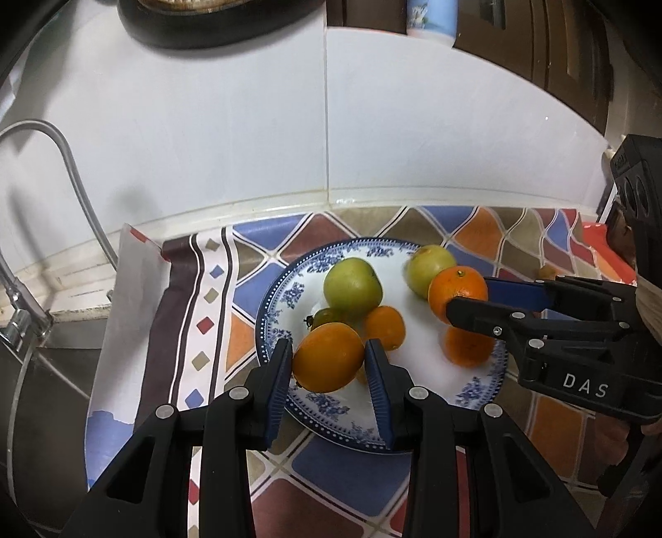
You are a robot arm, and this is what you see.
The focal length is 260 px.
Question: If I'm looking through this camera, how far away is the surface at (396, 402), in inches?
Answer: 3 in

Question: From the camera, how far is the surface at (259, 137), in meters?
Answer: 0.22 m

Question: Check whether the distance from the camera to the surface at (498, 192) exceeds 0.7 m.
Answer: no

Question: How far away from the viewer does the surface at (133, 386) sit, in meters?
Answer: 0.16 m

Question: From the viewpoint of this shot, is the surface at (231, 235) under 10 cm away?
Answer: no

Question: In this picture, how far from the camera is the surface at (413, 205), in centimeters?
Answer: 28 cm

